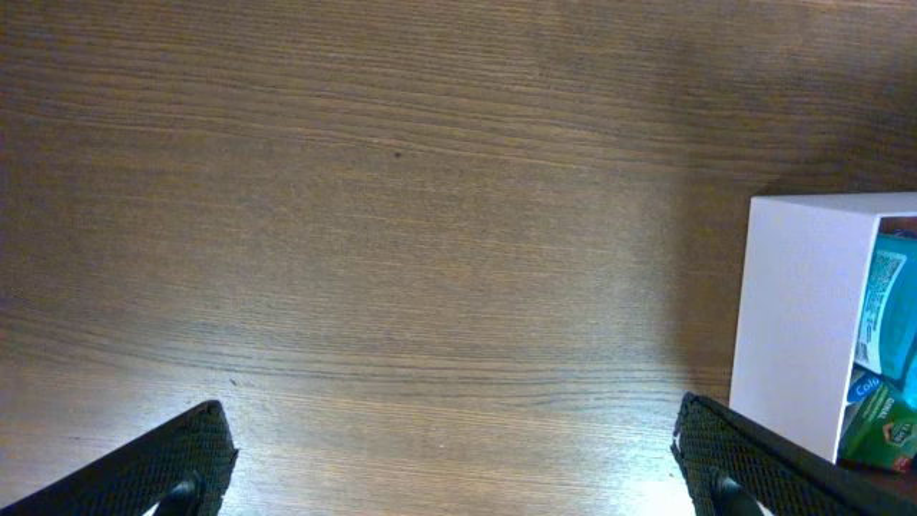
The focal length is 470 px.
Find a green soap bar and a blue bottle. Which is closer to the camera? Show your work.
Green soap bar: at (880, 417), depth ≈ 29.6 cm
Blue bottle: at (886, 346), depth ≈ 21.1 cm
Depths: 21.1 < 29.6
Answer: blue bottle
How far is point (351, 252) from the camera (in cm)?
30.9
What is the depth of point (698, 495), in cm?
8.8
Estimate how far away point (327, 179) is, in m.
0.30
